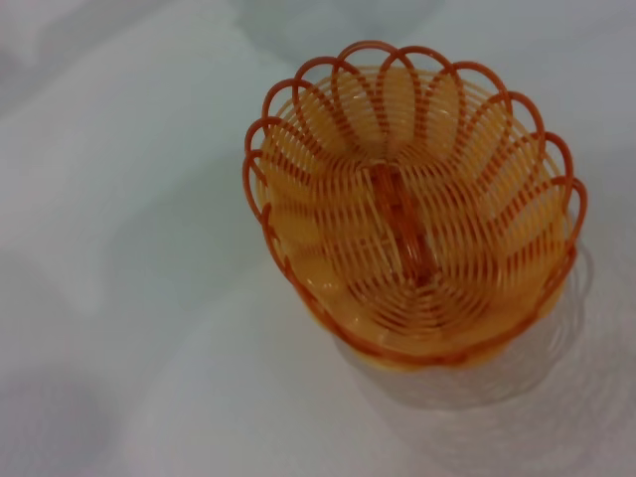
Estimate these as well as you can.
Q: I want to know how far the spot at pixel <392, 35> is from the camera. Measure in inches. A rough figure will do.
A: 17 inches.
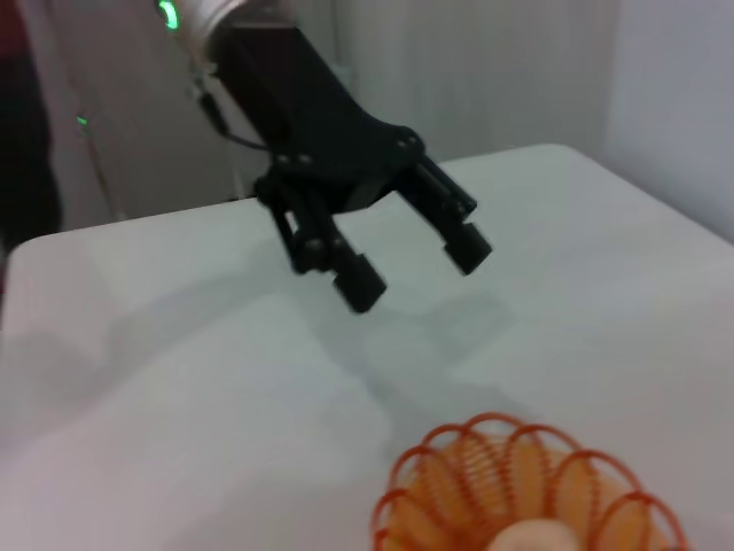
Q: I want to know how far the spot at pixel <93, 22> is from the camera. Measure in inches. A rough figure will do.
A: 69 inches.
